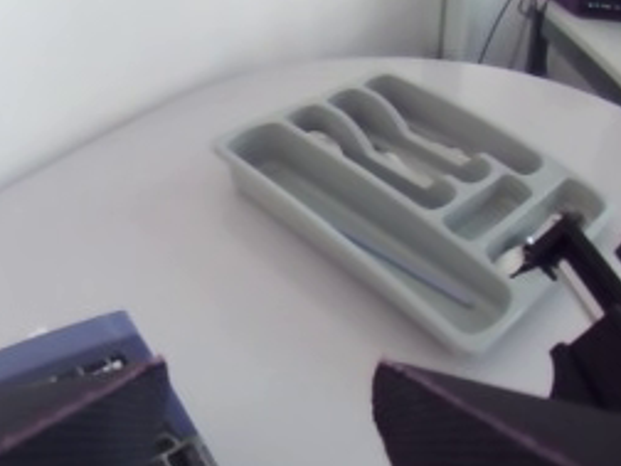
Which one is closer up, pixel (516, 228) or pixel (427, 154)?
Pixel (516, 228).

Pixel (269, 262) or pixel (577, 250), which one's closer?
Pixel (577, 250).

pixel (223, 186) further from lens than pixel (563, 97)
Nope.

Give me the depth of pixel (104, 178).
25.7 inches.

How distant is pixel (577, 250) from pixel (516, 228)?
14.1 inches.

